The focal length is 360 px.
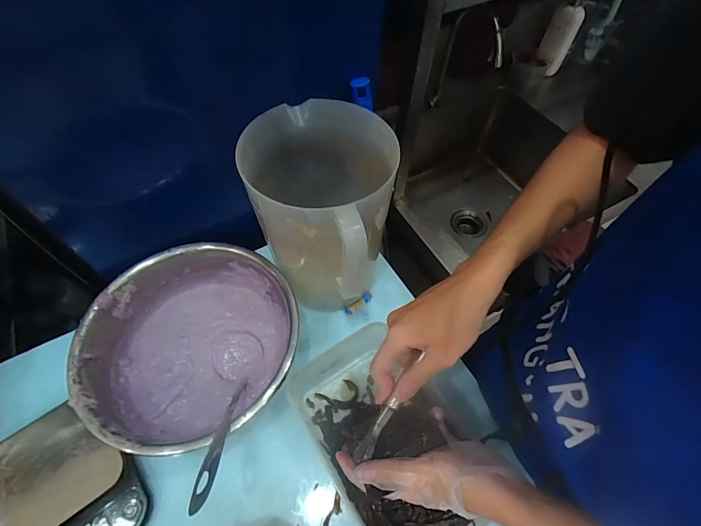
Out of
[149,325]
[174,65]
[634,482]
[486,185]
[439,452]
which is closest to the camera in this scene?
[634,482]

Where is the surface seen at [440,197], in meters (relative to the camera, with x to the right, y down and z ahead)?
(0.290, -0.210, 1.150)

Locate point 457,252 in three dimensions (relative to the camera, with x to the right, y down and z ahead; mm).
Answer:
(225, -22, 748)

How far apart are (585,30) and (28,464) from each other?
150.5 centimetres

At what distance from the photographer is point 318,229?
515 mm

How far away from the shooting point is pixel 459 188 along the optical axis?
3.802ft

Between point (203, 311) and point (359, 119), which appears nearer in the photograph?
point (359, 119)

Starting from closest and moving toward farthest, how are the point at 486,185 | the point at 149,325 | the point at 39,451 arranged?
the point at 39,451
the point at 149,325
the point at 486,185

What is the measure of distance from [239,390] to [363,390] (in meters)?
0.171

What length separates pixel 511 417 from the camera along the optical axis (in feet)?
1.619

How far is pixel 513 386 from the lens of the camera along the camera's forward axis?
511 mm

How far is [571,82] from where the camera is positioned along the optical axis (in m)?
1.114

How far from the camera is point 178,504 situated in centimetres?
43.8

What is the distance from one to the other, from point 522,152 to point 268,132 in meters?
0.971

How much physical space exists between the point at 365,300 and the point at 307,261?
5.12 inches

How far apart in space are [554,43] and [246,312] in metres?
1.101

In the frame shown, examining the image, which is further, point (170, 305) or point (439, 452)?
point (170, 305)

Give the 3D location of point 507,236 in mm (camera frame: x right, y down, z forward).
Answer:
(150, -26, 341)

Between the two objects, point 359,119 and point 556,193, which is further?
point 359,119

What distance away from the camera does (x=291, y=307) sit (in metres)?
0.469

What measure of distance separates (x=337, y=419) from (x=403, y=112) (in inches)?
33.18

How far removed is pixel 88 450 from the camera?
436 millimetres

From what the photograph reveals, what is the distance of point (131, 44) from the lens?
58.3 centimetres
